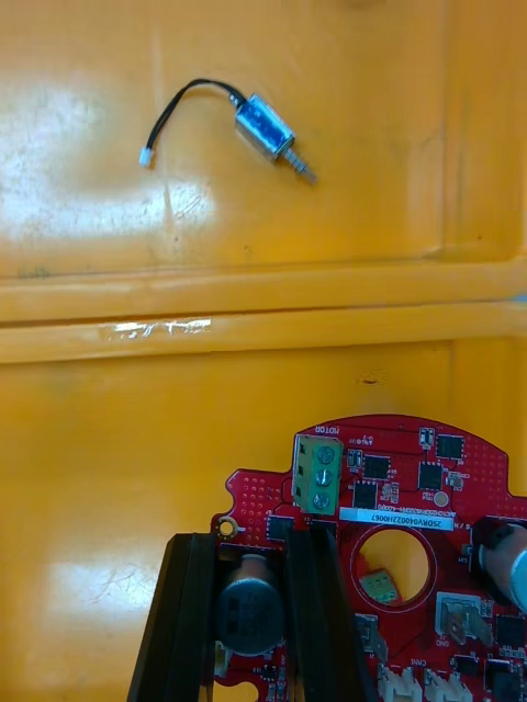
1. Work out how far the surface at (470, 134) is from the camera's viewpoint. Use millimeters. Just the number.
207
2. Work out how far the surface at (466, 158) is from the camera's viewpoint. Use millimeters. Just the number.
213
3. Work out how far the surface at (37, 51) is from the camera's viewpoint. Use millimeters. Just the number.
222
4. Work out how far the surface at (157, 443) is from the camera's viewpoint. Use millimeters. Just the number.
254
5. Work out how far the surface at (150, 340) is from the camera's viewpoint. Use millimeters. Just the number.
180
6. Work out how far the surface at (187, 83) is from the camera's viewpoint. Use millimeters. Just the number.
224
